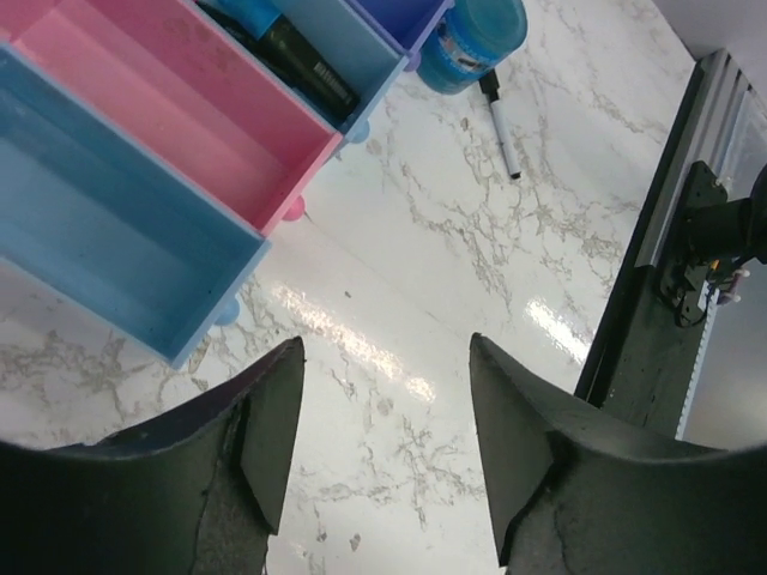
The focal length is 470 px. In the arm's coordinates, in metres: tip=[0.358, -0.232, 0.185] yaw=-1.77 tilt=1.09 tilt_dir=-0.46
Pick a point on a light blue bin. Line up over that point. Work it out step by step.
Light blue bin: at (102, 222)
Spot straight below the gripper: (272, 355)
Gap right in the picture ≈ -0.101 m
Gap up in the picture ≈ 0.075 m
Picture right, in the arm's axes = (cos(yaw), sin(yaw)) = (cos(-1.77), sin(-1.77)) = (-0.198, -0.980)
Picture up, in the arm's axes = (-sin(yaw), cos(yaw)) = (0.980, -0.198)
Move = gap right * picture right + gap up * picture up = -0.101 * (-0.198, -0.980) + 0.075 * (0.980, -0.198) = (0.093, 0.084) m
Goal = tip + move = (0.358, -0.232) + (0.093, 0.084) = (0.451, -0.148) m
Length of the move = sqrt(0.093^2 + 0.084^2) = 0.125 m
Already lined up (within 0.02 m)? 0.125 >= 0.02, so no
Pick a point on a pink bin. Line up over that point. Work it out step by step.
Pink bin: at (150, 62)
Spot straight below the gripper: (272, 355)
Gap right in the picture ≈ -0.083 m
Gap up in the picture ≈ 0.179 m
Picture right, in the arm's axes = (cos(yaw), sin(yaw)) = (cos(-1.77), sin(-1.77)) = (-0.198, -0.980)
Picture up, in the arm's axes = (-sin(yaw), cos(yaw)) = (0.980, -0.198)
Move = gap right * picture right + gap up * picture up = -0.083 * (-0.198, -0.980) + 0.179 * (0.980, -0.198) = (0.192, 0.046) m
Goal = tip + move = (0.358, -0.232) + (0.192, 0.046) = (0.550, -0.186) m
Length of the move = sqrt(0.192^2 + 0.046^2) = 0.197 m
Already lined up (within 0.02 m)? 0.197 >= 0.02, so no
